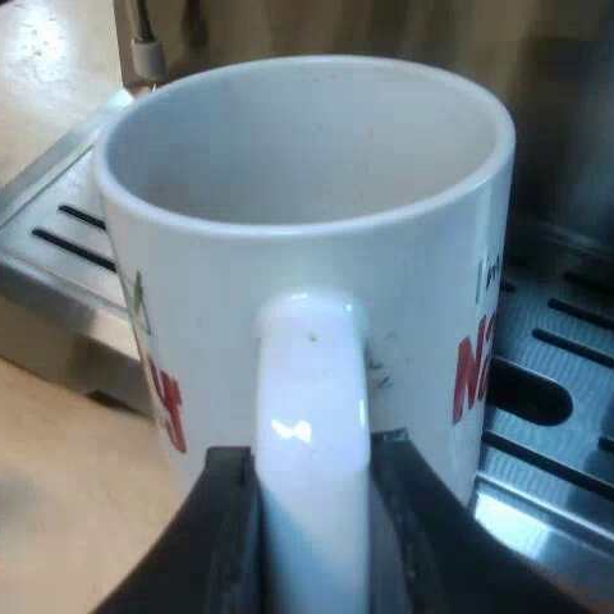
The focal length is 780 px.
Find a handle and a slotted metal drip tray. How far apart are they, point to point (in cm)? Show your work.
Handle: pixel (311, 408), depth: about 10.7 cm
Slotted metal drip tray: pixel (599, 371), depth: about 26.4 cm
Offset in the image plane: about 9.8 cm
Depth offset = 26.4 - 10.7 = 15.7 cm
Straight-line distance = sqrt(offset in the image plane^2 + depth offset^2) = sqrt(9.8^2 + 15.7^2) = 18.5 cm
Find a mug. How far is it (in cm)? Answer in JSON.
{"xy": [303, 192], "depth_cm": 19.5}
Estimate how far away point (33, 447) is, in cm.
31.3
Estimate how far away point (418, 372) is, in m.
0.147
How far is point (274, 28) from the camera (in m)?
0.297
